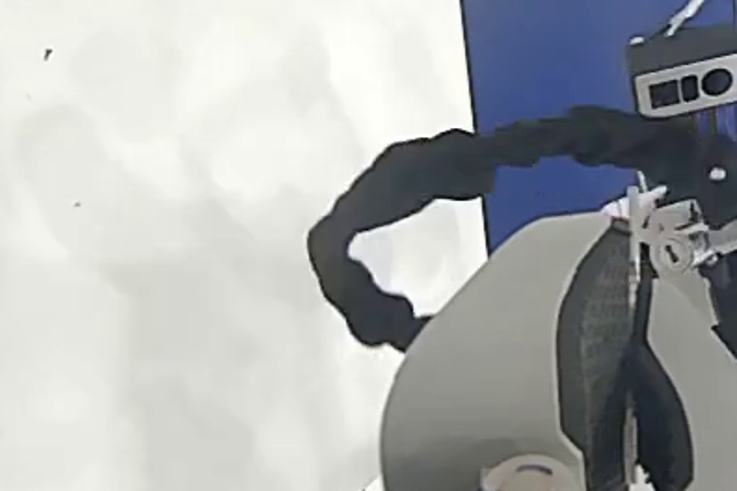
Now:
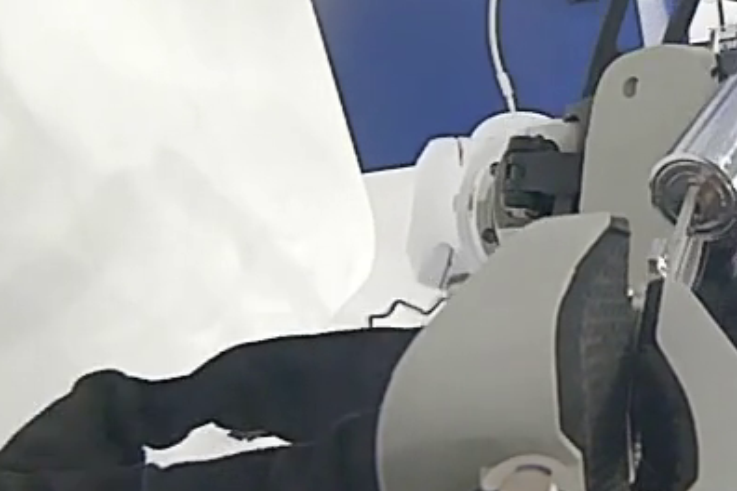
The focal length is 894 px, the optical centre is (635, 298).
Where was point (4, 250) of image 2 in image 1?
[245, 321]
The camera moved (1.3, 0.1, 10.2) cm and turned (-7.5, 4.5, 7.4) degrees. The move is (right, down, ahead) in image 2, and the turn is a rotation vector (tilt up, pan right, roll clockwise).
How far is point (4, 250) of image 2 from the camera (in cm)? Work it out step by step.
In image 1: (245, 321)
Lens distortion: too large to triangulate
Estimated depth: about 36.3 cm
